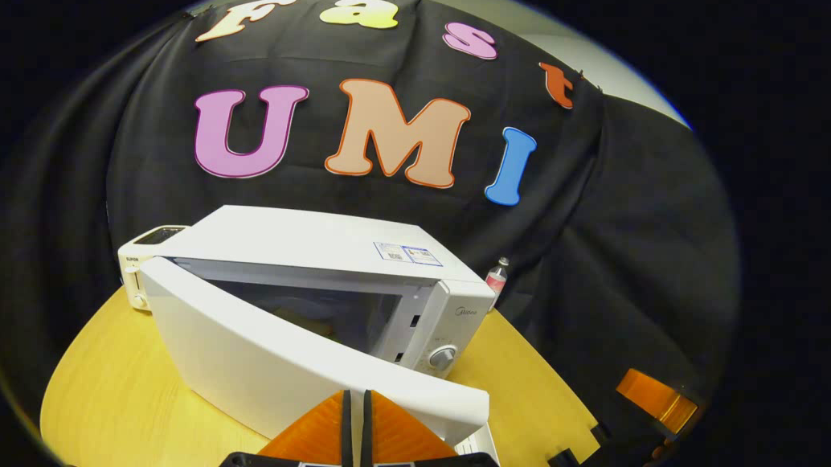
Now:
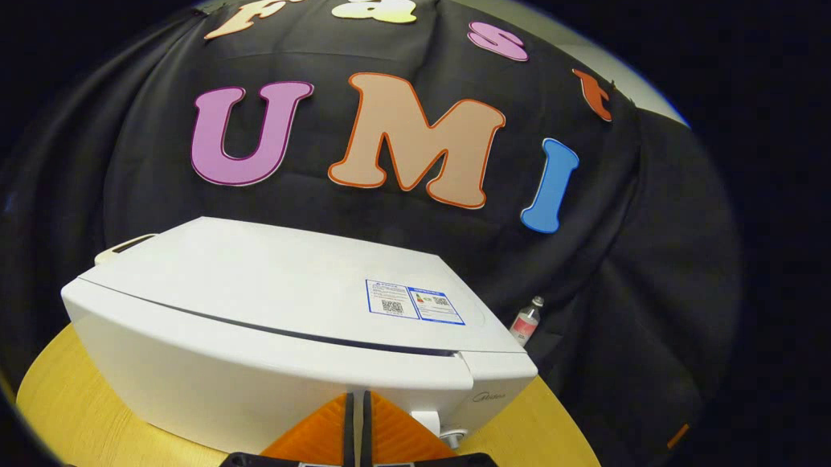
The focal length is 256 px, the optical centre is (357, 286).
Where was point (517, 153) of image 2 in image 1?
[480, 141]
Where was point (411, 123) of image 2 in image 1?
[391, 121]
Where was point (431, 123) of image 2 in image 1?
[408, 120]
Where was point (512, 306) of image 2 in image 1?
[483, 267]
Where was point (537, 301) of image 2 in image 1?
[503, 261]
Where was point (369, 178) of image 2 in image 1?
[358, 167]
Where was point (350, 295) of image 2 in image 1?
[370, 250]
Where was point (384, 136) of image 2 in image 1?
[370, 132]
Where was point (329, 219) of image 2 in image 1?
[327, 202]
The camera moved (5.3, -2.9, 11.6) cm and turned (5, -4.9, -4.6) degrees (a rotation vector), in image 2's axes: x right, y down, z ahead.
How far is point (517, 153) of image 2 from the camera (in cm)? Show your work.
Match in image 1: (480, 141)
Lens distortion: too large to triangulate
Estimated depth: about 42.3 cm
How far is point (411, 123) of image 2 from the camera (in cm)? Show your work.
Match in image 1: (391, 121)
Lens distortion: too large to triangulate
Estimated depth: about 41.0 cm
